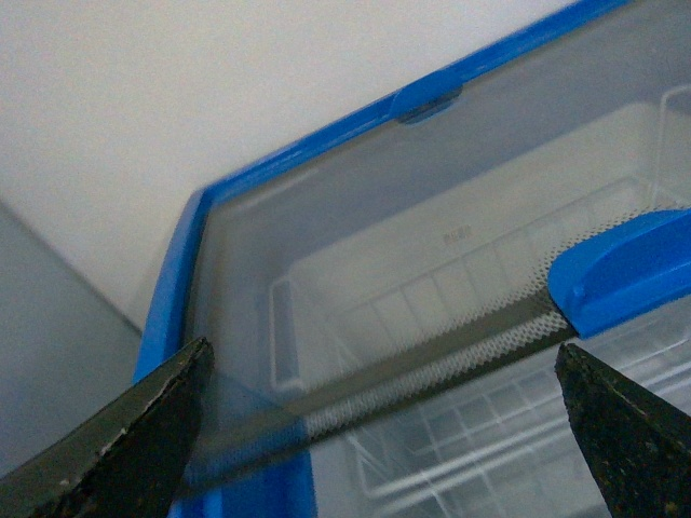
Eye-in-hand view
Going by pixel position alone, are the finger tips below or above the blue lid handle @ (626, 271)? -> below
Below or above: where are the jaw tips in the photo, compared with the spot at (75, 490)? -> above
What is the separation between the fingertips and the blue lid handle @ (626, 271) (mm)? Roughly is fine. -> about 126 millimetres
